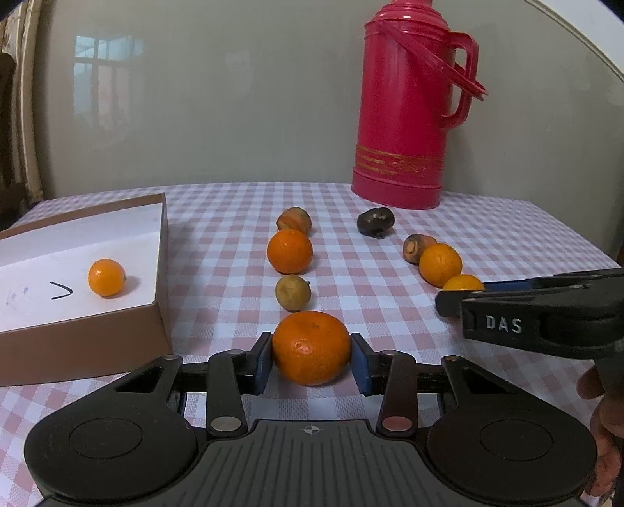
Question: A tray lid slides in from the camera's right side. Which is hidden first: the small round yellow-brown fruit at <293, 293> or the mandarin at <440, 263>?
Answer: the mandarin

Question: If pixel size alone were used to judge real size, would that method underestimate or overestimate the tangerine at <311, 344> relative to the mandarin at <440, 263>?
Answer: overestimate

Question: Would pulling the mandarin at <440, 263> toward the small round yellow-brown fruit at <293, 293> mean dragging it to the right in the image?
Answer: no

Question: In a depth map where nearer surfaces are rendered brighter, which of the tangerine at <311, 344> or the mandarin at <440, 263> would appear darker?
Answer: the mandarin

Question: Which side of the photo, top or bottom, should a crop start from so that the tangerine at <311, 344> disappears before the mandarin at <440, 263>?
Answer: bottom

